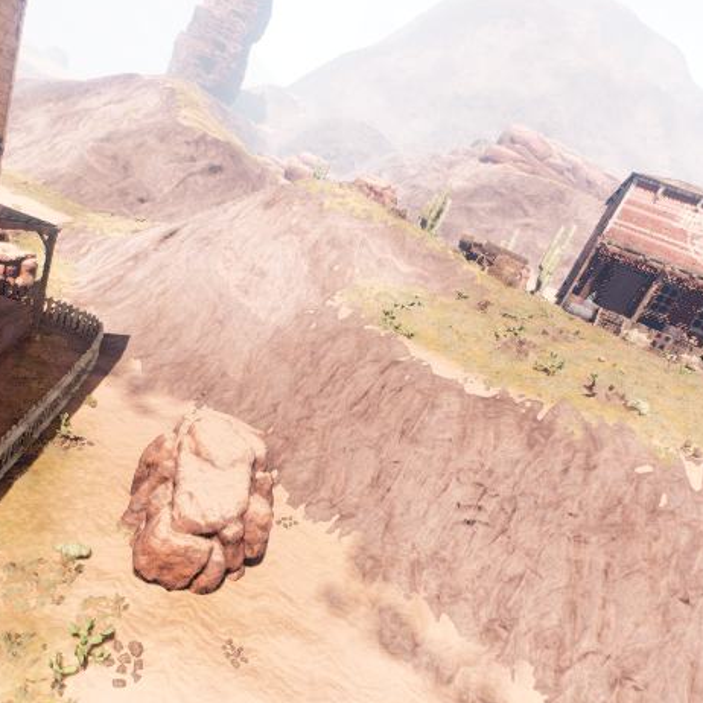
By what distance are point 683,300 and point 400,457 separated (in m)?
20.1

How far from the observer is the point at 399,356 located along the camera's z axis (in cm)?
1491

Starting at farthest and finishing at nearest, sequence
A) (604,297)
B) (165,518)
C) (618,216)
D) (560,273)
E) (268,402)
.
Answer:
(560,273) → (604,297) → (618,216) → (268,402) → (165,518)

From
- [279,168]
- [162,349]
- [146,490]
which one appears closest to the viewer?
[146,490]

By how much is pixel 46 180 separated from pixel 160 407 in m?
37.9

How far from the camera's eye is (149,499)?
9.14 m

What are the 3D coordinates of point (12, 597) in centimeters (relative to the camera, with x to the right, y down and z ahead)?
(-537, 388, 689)

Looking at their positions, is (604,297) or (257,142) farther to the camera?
(257,142)

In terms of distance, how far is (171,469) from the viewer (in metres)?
9.56

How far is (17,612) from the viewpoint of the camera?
22.1 ft

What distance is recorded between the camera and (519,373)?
1498 centimetres

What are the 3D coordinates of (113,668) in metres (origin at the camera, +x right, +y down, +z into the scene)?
(-3.61, 4.81, 6.64)

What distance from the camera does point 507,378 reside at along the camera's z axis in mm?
14657

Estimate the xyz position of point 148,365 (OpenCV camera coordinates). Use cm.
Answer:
(-719, 53, 1653)

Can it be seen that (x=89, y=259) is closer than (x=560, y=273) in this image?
Yes

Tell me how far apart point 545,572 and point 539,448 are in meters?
2.99

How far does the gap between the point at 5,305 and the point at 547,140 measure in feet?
233

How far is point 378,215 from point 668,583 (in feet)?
56.5

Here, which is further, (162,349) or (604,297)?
(604,297)

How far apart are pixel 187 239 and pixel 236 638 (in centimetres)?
1840

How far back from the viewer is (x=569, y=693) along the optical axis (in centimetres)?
985

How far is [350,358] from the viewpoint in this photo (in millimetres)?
15230

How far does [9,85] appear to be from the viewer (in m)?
10.3
